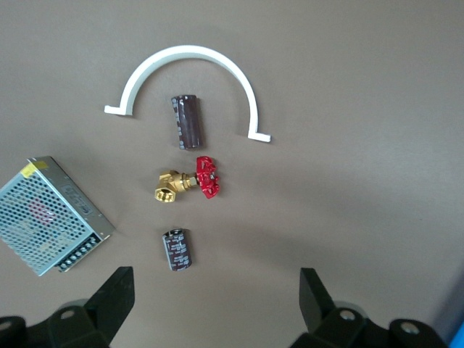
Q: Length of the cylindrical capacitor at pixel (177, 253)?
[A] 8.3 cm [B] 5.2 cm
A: B
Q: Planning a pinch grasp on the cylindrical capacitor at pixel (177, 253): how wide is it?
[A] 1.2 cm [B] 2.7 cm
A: B
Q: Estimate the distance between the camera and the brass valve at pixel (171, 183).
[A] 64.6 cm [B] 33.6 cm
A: B
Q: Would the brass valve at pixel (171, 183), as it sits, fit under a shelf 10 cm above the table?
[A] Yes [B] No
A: A
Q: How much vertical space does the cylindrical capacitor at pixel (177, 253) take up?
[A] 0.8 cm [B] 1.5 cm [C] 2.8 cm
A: C
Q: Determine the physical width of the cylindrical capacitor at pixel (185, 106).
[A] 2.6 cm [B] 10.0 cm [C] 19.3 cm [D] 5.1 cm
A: A
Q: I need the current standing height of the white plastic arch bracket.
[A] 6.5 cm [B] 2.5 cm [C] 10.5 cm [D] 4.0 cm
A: B
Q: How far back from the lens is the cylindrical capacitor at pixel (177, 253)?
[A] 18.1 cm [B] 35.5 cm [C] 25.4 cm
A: B
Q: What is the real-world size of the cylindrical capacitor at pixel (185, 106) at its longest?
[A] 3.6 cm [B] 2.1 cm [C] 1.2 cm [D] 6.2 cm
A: D
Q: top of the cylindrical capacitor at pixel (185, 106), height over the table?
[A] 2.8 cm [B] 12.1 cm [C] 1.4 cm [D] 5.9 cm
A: A
